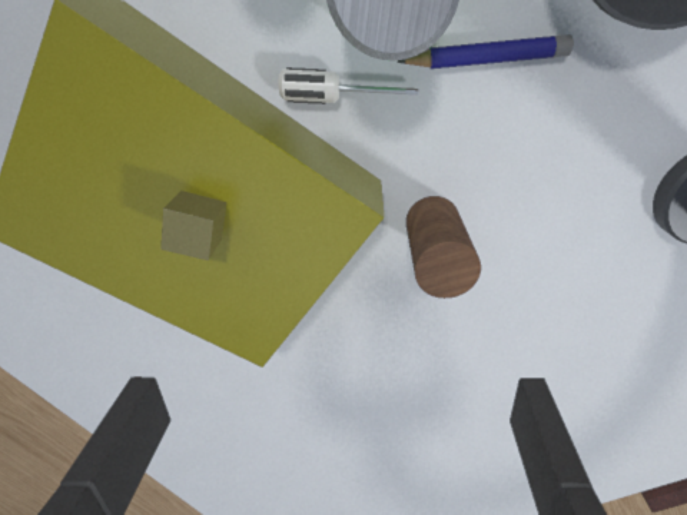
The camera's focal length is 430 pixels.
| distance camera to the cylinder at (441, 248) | 0.307 meters |
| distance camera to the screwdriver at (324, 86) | 0.318 meters |
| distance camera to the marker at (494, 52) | 0.307 meters |
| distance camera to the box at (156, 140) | 0.288 meters |
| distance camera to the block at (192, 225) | 0.283 meters |
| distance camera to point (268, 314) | 0.355 meters |
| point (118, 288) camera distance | 0.349 meters |
